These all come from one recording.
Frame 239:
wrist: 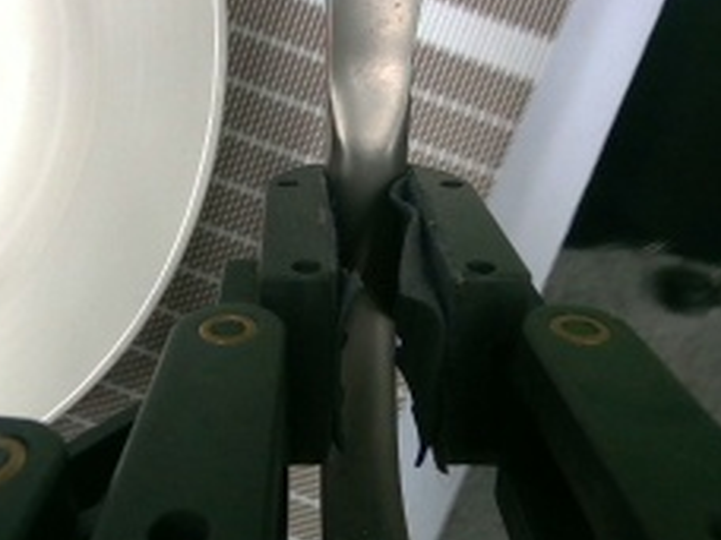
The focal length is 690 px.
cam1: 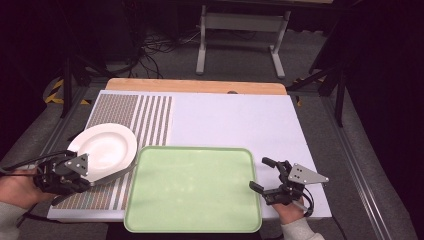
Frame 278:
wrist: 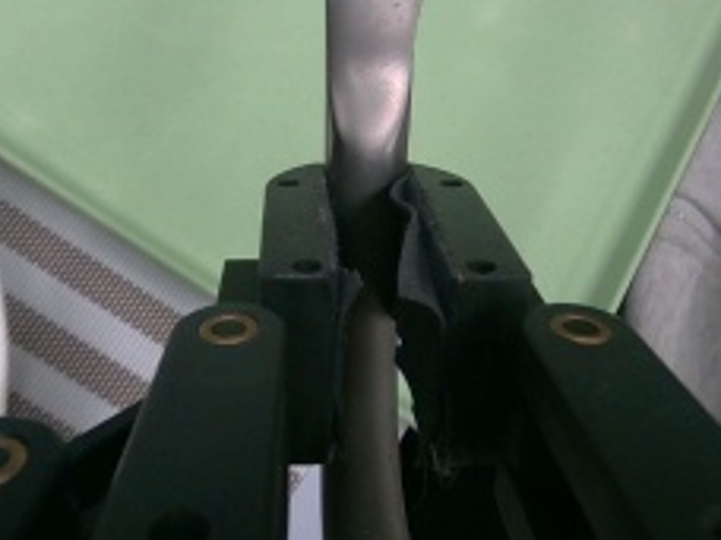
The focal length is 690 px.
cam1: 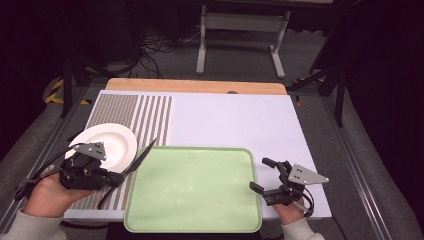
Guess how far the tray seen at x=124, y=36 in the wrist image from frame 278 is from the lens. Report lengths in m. 0.219 m
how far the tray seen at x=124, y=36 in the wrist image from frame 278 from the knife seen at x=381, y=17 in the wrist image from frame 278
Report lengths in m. 0.155 m
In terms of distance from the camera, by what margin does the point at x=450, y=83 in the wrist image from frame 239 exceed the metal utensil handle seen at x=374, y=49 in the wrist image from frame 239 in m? 0.083 m
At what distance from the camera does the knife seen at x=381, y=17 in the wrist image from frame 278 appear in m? 0.094 m
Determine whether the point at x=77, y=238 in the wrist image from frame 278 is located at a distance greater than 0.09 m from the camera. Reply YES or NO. YES
